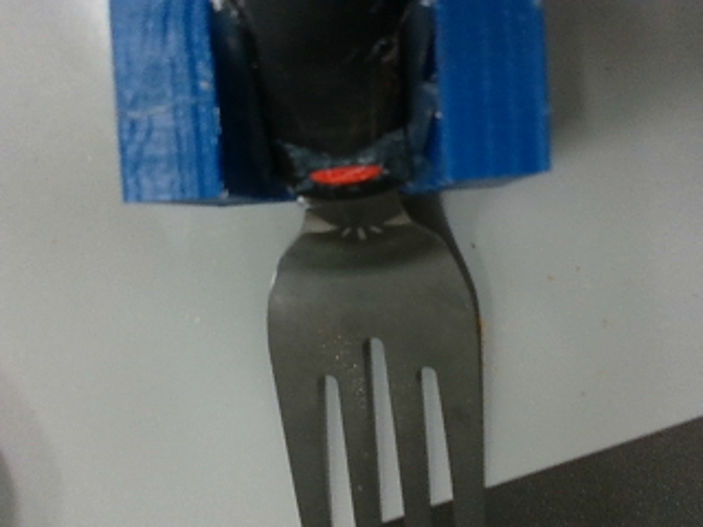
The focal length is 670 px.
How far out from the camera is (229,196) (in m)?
0.079

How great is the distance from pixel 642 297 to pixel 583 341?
1.4 centimetres

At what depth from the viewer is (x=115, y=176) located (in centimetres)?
13.0

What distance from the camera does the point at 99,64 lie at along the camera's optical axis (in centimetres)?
12.3

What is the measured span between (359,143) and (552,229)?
59mm

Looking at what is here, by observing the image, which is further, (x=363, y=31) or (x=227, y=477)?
(x=227, y=477)

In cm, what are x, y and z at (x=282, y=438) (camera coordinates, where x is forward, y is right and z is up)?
(14.9, -1.8, -3.9)

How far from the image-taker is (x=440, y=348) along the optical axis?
13.6 cm

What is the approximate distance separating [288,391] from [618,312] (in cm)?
6.9

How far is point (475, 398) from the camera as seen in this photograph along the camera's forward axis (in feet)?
0.462

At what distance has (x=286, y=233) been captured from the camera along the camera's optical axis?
5.22 inches

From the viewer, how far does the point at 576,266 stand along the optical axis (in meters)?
0.133

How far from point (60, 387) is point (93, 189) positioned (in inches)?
1.80

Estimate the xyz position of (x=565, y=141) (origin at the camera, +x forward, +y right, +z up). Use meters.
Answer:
(0.125, 0.038, 0.022)

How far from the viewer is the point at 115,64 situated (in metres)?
0.077

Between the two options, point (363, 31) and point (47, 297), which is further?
point (47, 297)

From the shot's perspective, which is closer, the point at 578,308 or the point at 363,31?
the point at 363,31

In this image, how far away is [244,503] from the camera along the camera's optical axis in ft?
0.511

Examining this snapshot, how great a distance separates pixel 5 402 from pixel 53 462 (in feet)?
0.057

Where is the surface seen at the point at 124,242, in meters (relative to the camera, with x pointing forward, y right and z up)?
(0.134, -0.047, 0.004)
